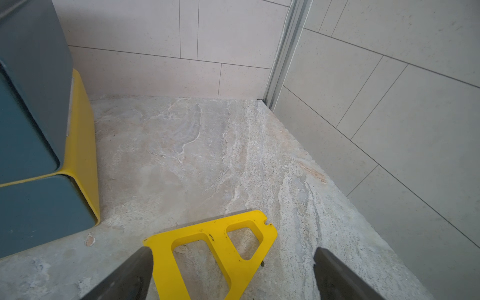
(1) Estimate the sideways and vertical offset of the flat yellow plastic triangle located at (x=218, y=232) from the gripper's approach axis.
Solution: left 0.017 meters, down 0.056 meters
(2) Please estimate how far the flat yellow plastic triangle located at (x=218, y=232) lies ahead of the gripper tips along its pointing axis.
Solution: 0.062 meters
